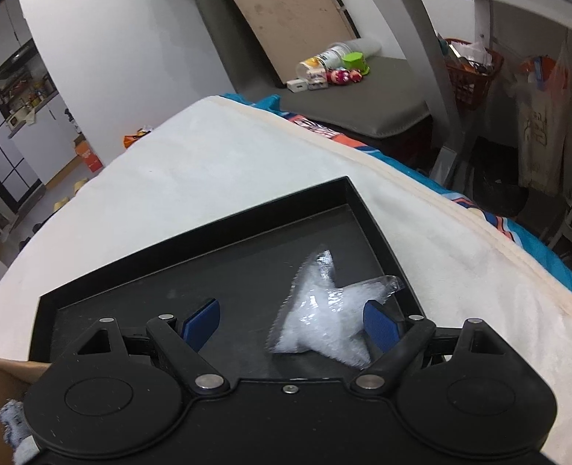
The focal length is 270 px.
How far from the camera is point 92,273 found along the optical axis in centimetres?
22.8

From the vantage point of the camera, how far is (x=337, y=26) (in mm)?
599

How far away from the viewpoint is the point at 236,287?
8.45 inches

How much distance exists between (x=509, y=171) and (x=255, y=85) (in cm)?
61.6

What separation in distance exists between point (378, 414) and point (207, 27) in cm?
69.7

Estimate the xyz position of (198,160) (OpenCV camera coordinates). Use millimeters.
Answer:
(-124, -102, 366)

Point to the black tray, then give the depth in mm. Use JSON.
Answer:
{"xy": [194, 252], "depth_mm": 238}

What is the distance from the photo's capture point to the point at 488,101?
45.8 centimetres

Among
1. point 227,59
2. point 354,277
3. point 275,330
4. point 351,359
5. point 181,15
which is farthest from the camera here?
point 181,15

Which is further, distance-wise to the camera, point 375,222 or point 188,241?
point 188,241

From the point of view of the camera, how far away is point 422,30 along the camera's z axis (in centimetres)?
20.5

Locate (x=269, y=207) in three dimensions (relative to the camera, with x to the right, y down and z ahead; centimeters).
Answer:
(-1.4, -2.0, 22.4)

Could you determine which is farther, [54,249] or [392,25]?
[54,249]

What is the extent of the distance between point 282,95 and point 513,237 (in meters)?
0.514

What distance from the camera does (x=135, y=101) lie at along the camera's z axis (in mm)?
1108

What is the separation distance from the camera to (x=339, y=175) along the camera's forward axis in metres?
0.264

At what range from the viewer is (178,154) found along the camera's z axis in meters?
0.399

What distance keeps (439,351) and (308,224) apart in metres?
0.167
